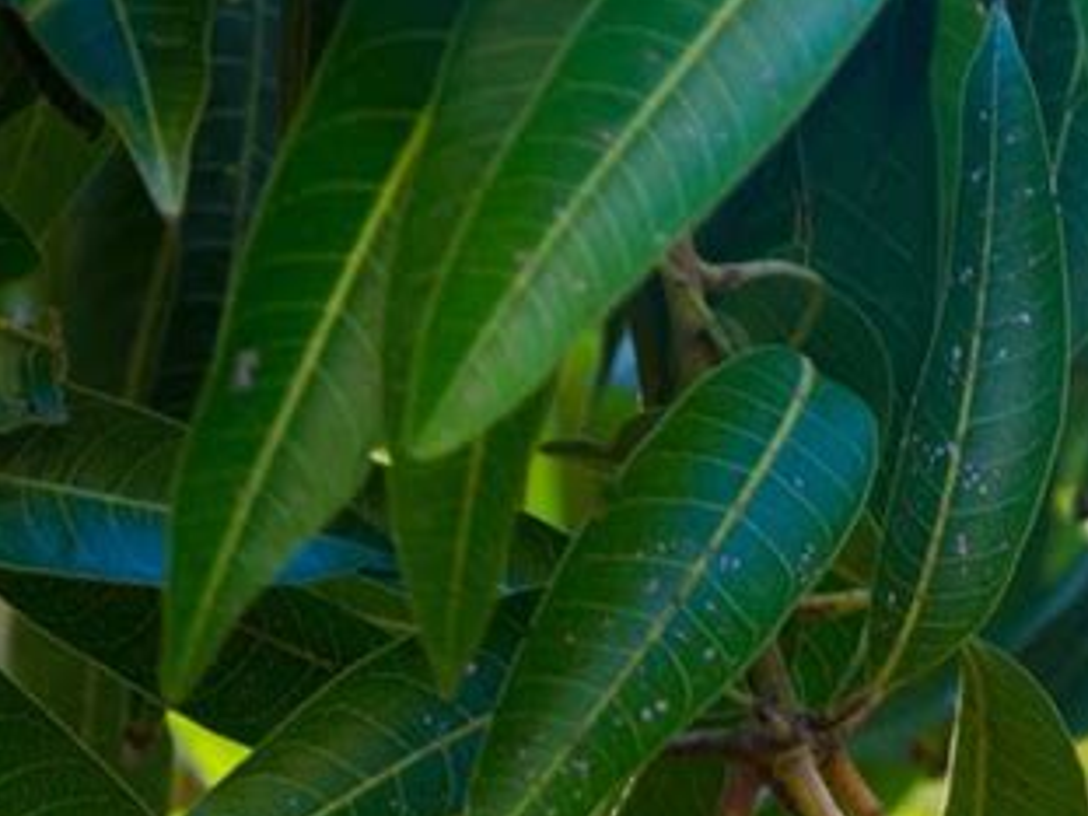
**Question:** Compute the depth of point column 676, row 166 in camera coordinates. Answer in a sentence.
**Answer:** I'd say 894mm.

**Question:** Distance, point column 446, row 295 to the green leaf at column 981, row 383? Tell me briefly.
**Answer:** Roughly 206mm.

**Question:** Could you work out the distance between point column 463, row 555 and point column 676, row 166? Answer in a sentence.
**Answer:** My estimate is 85mm.

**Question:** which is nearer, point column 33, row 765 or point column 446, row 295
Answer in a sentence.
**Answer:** Point column 446, row 295 is nearer the lens.

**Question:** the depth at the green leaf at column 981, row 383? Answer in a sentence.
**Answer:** The camera is 1067mm from the green leaf at column 981, row 383.

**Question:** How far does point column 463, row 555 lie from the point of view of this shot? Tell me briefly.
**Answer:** 948mm, roughly.

